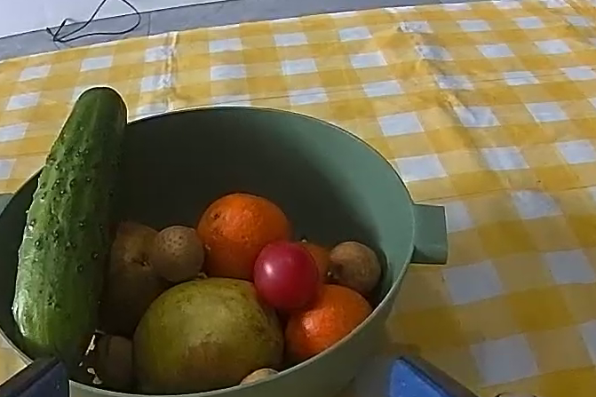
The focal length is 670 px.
If this photo were rotated 180 degrees, would the long cucumber end up to the right or left of the little red tomato near x=287, y=273? Answer in JSON.
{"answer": "right"}
Suppose this picture is shown in a mirrored, selfie-style preview. Does the little red tomato near x=287, y=273 appear on the right or left side of the long cucumber? Answer in JSON.
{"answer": "left"}
Taking image rows numbered from the bottom, is the row of the pear minus the row of the little red tomato near x=287, y=273 negative or positive? Answer in JSON.
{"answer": "negative"}
Suppose the pear gets nudged to the right in the picture; would it end up more centred? Answer in JSON.
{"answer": "yes"}
